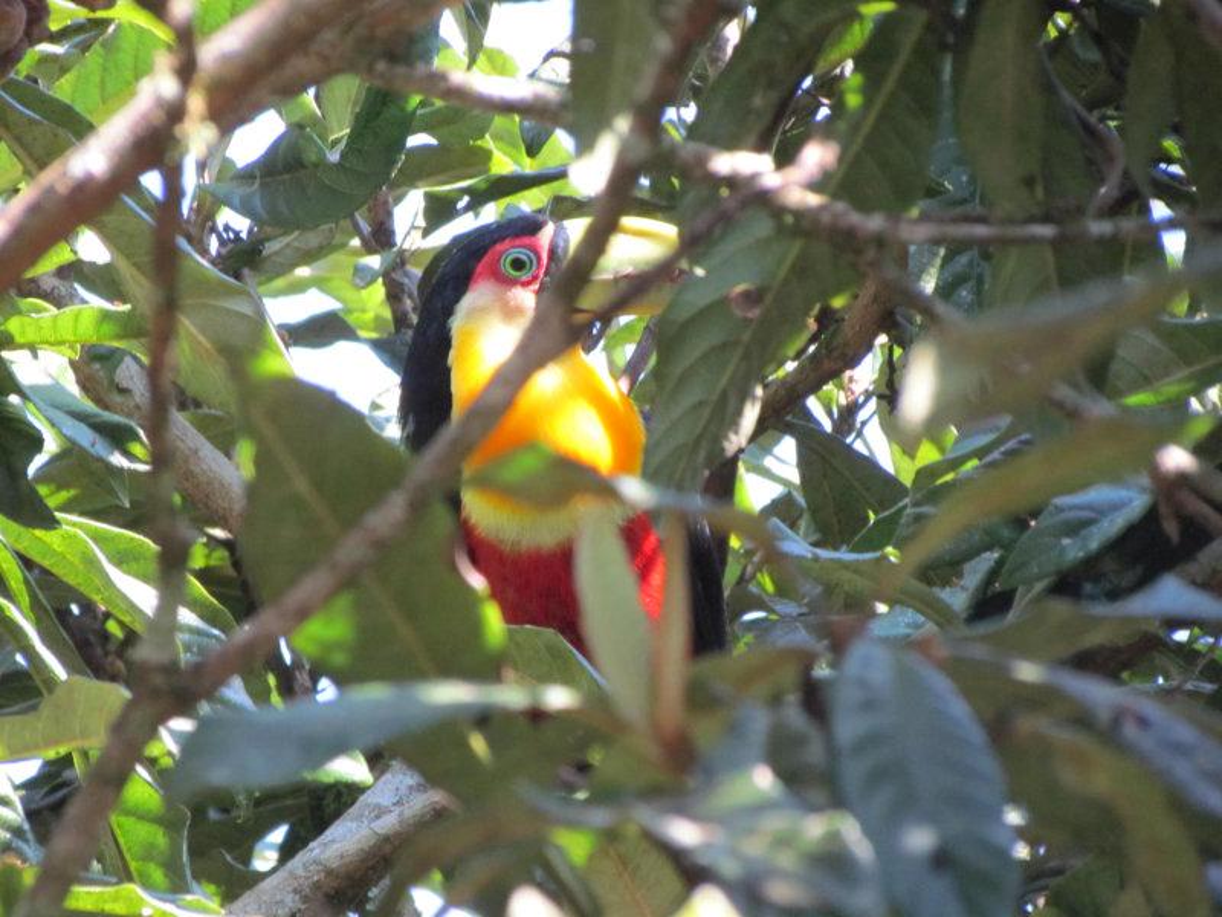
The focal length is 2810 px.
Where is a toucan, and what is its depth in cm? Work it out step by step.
Pixel: (544, 416)
Endpoints: (449, 242), (697, 651)
Size in pixels = √((697 − 449)² + (651 − 242)²) = 478 px
True size ≈ 19.0 cm
Depth = focal length × true size / size in pixels = 2810 × 19.0 / 478 = 111.7 cm
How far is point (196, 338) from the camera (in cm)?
82.2
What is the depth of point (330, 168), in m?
0.99
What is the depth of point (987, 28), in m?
0.74
